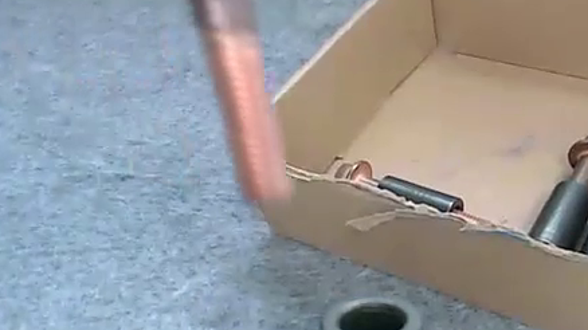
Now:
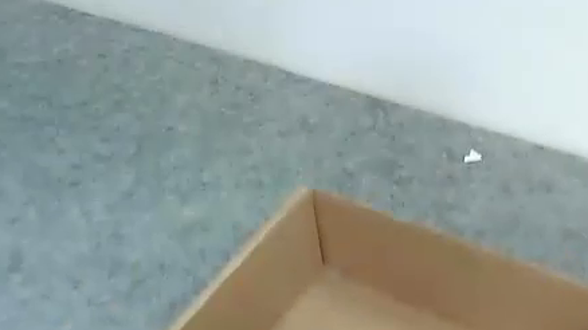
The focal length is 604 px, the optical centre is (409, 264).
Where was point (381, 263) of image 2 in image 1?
[487, 24]
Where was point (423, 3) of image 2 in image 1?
out of view
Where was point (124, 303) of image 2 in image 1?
[277, 85]
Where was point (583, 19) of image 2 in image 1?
out of view
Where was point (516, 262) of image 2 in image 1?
out of view
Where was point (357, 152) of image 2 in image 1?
out of view
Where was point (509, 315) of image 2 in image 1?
out of view
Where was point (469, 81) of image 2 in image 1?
out of view
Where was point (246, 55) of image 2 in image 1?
out of view
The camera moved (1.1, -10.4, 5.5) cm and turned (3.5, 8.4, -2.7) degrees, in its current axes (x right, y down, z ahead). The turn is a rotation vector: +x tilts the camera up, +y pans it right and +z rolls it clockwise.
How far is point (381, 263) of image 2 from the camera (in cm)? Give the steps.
Match in image 1: (487, 24)
Lens distortion: small
Corrected for the turn = (487, 24) rotated by (-3.5, -8.4, 2.7) degrees = (407, 70)
Shift in y = 70 − 263 = -193 px
Pixels from centre = 70 − 264 = -194 px
Depth = (focal length × move down − pixels from centre × move ahead) / shift = (604 × (-10.4) − (-194) × 5.5) / (-193) = (-6281.6 − (-1067)) / (-193) = -5214.6 / (-193) = 27.0 cm
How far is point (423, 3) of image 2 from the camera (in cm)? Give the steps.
Match in image 1: out of view, so can't triangulate
Depth ≈ 34.9 cm
